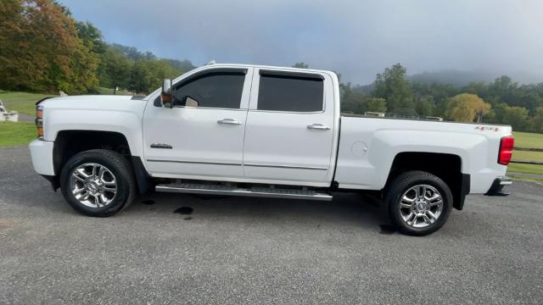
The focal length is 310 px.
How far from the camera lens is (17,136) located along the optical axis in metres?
10.1

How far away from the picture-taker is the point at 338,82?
157 inches

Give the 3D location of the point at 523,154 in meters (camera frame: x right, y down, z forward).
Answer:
(18.42, 0.16, 22.41)

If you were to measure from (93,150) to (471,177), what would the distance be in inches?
185

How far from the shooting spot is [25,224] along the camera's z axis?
3555mm

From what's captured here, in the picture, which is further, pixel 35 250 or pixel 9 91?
pixel 9 91

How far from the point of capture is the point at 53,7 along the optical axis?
39781 mm

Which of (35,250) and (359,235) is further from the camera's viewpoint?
(359,235)

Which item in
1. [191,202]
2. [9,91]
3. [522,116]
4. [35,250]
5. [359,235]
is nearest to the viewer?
[35,250]

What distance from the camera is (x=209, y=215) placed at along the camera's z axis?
4.11 m

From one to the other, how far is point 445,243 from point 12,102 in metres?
37.6

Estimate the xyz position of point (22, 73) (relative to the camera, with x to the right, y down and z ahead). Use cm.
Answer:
(-3319, -1057, 4078)

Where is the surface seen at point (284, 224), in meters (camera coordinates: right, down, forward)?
(0.17, 0.94, 4.00)

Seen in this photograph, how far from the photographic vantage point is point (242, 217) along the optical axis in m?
4.12

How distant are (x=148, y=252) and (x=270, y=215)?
173 cm

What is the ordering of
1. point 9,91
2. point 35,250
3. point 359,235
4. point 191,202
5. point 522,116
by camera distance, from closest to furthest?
point 35,250, point 359,235, point 191,202, point 9,91, point 522,116

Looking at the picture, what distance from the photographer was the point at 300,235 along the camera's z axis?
3664 mm

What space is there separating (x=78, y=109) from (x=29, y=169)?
3319 mm

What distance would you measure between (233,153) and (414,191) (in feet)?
7.64

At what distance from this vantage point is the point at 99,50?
7144 centimetres

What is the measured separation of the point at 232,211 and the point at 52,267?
2126 millimetres

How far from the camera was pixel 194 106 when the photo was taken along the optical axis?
3764mm

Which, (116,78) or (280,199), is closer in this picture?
(280,199)
